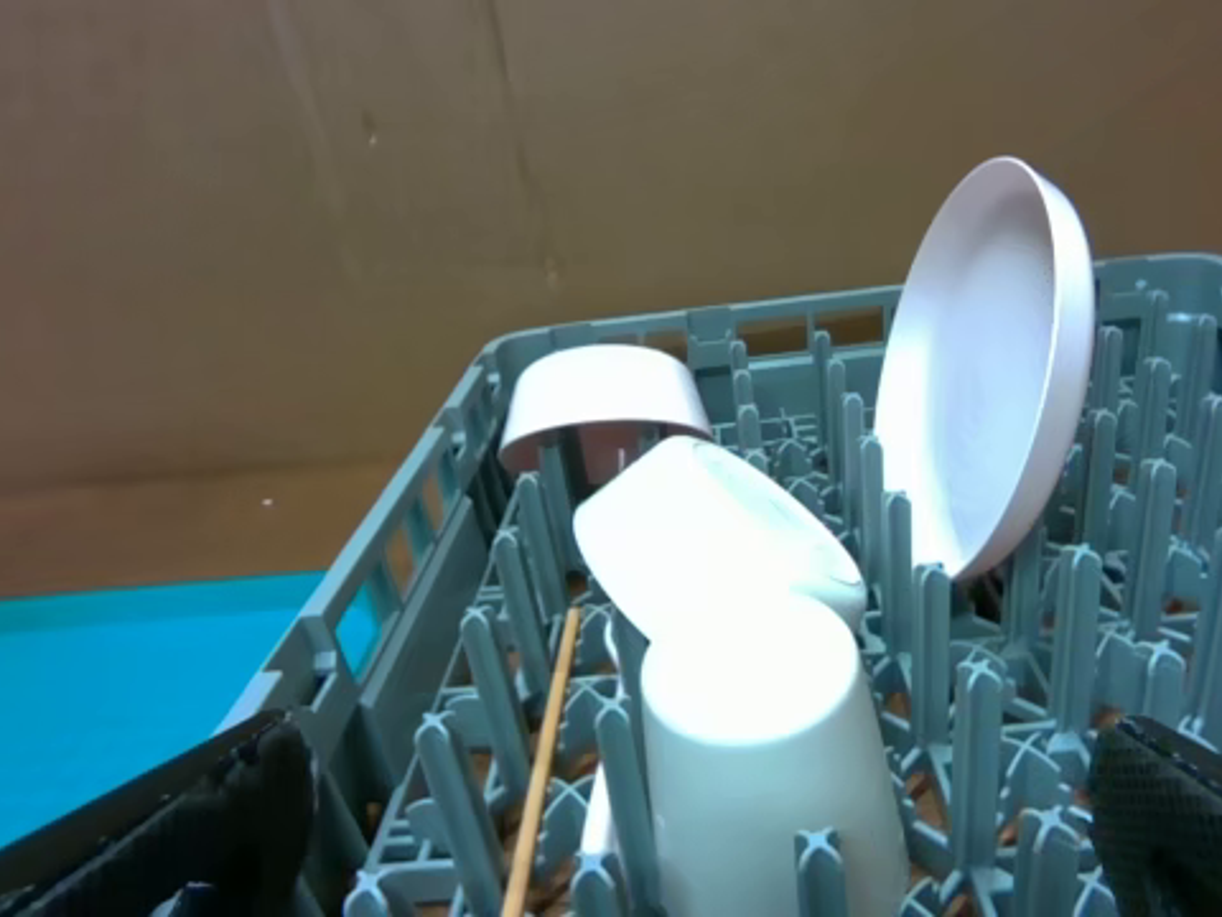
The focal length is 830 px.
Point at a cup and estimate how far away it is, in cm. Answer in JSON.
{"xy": [767, 767], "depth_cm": 19.3}
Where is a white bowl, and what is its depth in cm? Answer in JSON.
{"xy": [602, 390], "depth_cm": 41.3}
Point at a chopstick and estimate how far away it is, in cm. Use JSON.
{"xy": [574, 612], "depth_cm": 39.9}
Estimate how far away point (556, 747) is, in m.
0.32
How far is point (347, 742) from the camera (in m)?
0.29
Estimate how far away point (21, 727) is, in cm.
40.7
